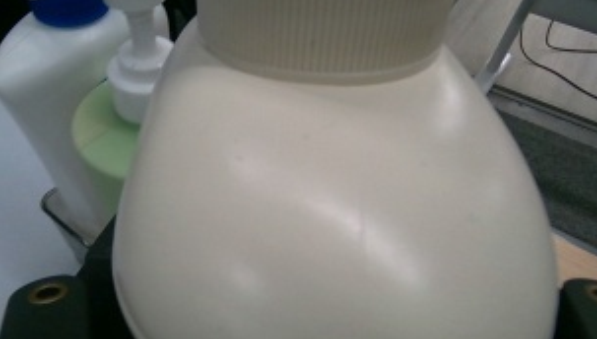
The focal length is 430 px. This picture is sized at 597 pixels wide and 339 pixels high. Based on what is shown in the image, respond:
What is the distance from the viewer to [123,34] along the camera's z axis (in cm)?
21.2

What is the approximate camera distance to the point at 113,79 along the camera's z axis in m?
0.170

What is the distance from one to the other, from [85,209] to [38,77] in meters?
0.098

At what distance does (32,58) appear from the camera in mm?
193

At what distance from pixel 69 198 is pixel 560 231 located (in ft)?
4.264

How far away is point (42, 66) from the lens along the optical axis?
0.194 metres

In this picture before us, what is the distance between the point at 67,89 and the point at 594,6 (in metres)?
1.625

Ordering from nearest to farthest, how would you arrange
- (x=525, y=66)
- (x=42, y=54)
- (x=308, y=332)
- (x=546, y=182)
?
(x=308, y=332), (x=42, y=54), (x=546, y=182), (x=525, y=66)

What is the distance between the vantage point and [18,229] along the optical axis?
0.350 metres

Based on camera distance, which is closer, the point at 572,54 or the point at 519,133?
the point at 519,133

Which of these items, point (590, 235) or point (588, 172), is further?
point (588, 172)

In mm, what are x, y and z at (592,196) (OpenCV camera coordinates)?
(845, 79, 1319)

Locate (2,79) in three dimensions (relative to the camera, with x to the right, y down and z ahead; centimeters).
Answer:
(-13.9, -4.2, 18.9)

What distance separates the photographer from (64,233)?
288 millimetres

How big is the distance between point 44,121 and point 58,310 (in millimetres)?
175

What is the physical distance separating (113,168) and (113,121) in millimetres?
26

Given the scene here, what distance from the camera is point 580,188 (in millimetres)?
1333

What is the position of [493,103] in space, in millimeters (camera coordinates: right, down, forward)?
(668, -226, 1555)

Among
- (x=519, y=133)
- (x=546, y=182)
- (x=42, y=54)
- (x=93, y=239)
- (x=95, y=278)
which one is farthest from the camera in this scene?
(x=519, y=133)

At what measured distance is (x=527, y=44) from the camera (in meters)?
1.815

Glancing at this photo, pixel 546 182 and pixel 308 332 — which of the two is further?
pixel 546 182

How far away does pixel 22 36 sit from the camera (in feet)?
0.641

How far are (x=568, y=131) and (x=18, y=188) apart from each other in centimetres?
160.5
